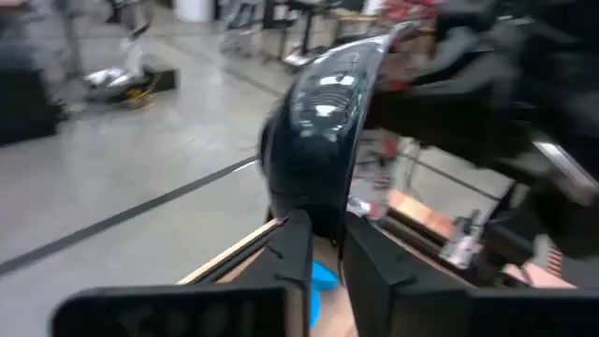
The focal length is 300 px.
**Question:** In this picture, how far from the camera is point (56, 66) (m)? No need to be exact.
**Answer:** approximately 2.8m

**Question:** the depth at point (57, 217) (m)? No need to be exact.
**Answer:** approximately 1.7m

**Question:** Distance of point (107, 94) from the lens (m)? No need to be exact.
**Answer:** approximately 2.9m

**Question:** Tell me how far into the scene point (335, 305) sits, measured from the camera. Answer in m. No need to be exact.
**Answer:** approximately 0.5m

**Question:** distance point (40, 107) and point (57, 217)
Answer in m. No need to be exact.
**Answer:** approximately 1.0m

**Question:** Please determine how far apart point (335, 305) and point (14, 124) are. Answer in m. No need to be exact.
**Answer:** approximately 2.6m

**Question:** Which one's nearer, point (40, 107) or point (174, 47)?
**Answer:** point (40, 107)

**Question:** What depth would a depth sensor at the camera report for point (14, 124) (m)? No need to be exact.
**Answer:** approximately 2.1m

